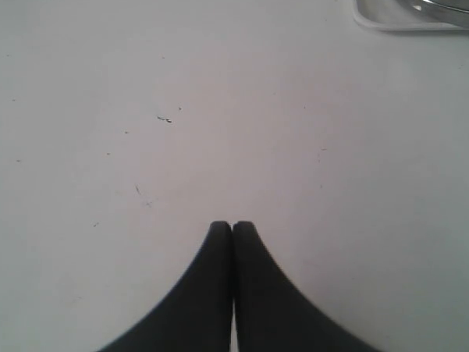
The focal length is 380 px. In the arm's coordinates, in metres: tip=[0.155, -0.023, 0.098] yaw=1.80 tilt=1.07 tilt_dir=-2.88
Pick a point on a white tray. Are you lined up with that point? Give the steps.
White tray: at (377, 10)
Spot straight below the gripper: (241, 344)
Error right in the picture ~ 0.143 m
Error up in the picture ~ 0.302 m
Picture right, in the arm's axes = (cos(yaw), sin(yaw)) = (cos(1.80), sin(1.80)) = (-0.227, 0.974)
Picture up, in the arm's axes = (-sin(yaw), cos(yaw)) = (-0.974, -0.227)
Move = error right * picture right + error up * picture up = 0.143 * (-0.227, 0.974) + 0.302 * (-0.974, -0.227) = (-0.327, 0.071) m
New position = tip + move = (0.155, -0.023) + (-0.327, 0.071) = (-0.172, 0.048) m
Length of the move = sqrt((-0.327)**2 + 0.071**2) = 0.335 m
Lined up (within 0.02 m)? 0.335 >= 0.02, so no
